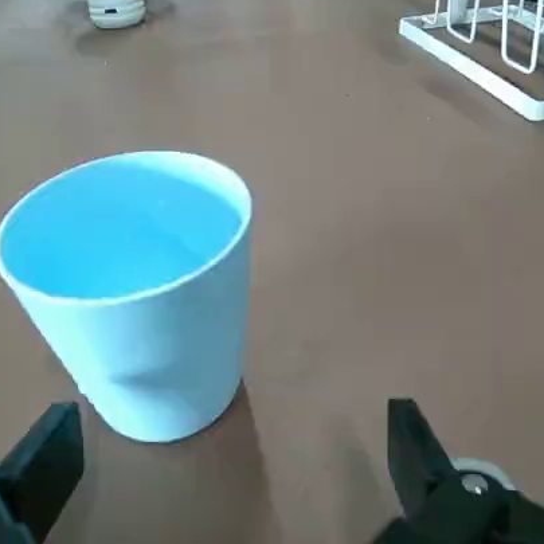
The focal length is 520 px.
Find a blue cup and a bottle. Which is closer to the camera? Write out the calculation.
Blue cup: at (121, 254), depth: about 20.1 cm
Bottle: at (114, 0), depth: about 58.3 cm
Comparison: 20.1 < 58.3
Closer: blue cup
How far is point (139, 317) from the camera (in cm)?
13.8
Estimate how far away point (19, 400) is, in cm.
20.7
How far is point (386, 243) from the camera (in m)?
0.27
